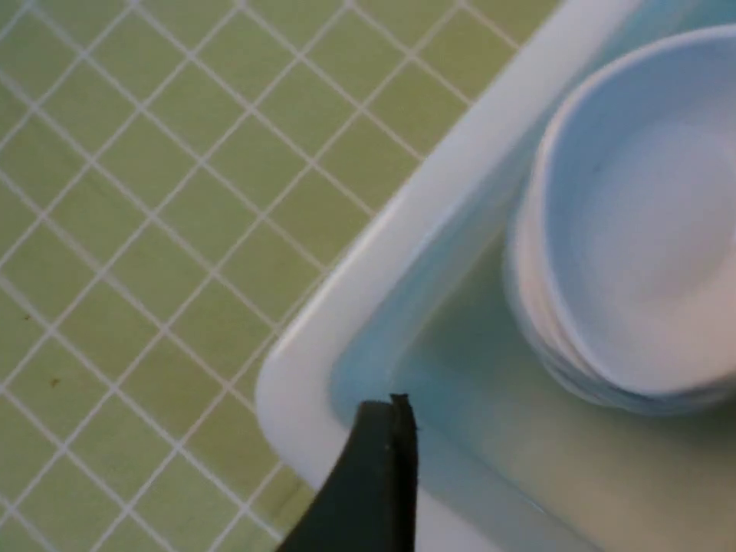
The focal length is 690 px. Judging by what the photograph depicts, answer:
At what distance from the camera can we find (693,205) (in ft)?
0.854

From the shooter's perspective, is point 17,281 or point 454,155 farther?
point 17,281

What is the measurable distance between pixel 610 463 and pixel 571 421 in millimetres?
27

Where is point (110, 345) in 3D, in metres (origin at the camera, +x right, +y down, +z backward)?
(-0.137, 0.037, -0.364)

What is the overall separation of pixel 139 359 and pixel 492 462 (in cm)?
18.9

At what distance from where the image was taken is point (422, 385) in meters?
0.346

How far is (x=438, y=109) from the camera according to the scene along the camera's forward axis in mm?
371

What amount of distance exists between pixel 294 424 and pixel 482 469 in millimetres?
150

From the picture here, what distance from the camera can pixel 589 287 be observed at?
24.6 cm

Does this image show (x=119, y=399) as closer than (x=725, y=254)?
No

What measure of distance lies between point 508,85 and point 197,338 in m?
0.216

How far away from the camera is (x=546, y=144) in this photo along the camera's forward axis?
0.226 metres

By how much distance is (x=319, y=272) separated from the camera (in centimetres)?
36.3

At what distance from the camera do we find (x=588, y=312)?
244mm

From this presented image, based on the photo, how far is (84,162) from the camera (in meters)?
0.381

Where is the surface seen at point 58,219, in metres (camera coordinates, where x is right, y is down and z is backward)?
(-0.169, -0.031, -0.377)

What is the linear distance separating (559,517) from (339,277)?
0.191 meters

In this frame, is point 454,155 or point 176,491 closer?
point 454,155

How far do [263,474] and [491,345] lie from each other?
0.132 metres

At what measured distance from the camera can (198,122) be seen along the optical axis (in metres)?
0.379

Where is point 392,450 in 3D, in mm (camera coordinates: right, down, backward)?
(3, 25, -99)
